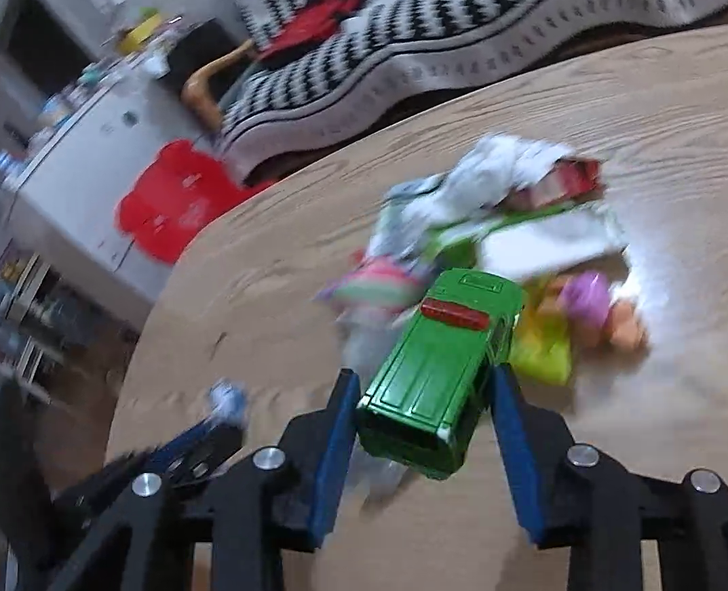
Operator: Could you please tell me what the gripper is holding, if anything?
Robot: The gripper is holding a green toy car.
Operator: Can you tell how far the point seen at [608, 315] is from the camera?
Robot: 19.8 cm.
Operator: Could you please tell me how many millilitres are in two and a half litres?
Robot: 2,500 millilitres
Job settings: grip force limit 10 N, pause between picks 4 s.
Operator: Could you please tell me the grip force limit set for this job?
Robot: The grip force limit is 10 N.
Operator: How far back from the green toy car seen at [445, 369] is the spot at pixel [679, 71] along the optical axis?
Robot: 15.6 cm.
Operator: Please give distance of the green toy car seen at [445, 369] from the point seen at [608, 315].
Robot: 13.3 cm.
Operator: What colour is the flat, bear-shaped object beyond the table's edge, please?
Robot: It is red.
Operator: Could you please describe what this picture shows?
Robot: A gripper is in front of a wooden table with a pile of assorted small items on it, with a patterned seat cover and a cluttered white cabinet-like unit in the background.
